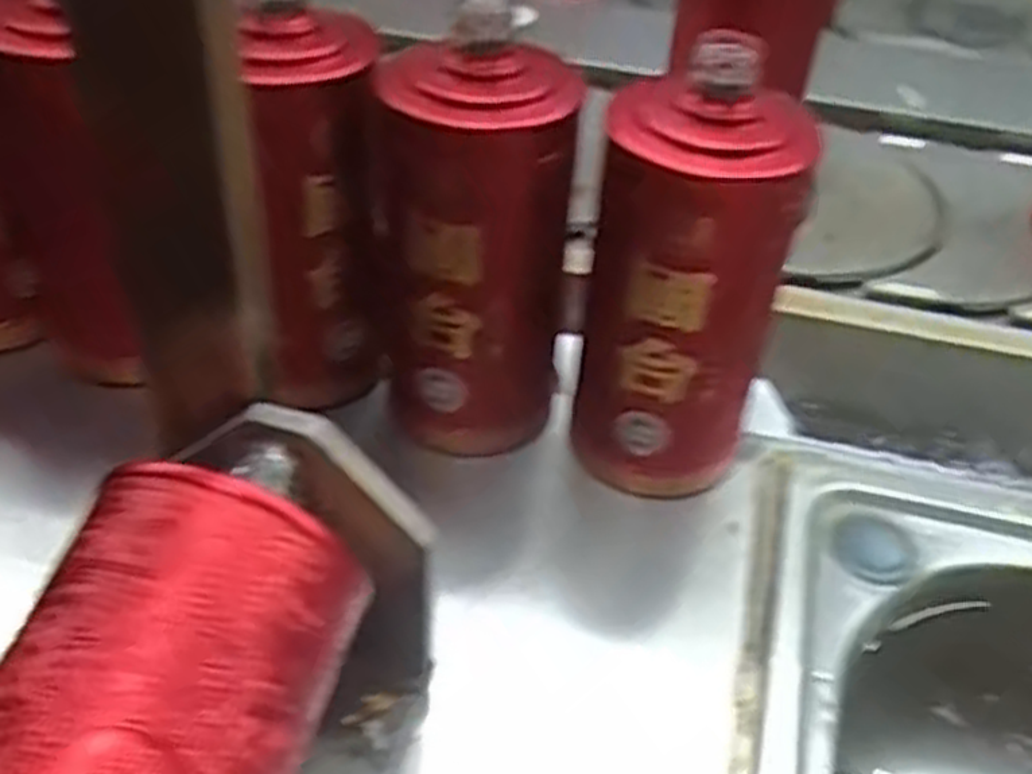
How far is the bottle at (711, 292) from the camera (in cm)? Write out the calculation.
Opposite edges: (726, 29), (669, 497)
True size: about 20.7 cm
Size in the image = sqrt((726 - 669)^2 + (497 - 29)^2) = 471 px
Focal length: about 1050 px
Distance = focal length * true size / size in the image = 1050 * 20.7 / 471 = 46.1 cm
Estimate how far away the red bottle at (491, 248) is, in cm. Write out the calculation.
Opposite edges: (475, 48), (475, 455)
True size: about 18.4 cm
Size in the image = 455 - 48 = 407 px
Distance = focal length * true size / size in the image = 1050 * 18.4 / 407 = 47.5 cm
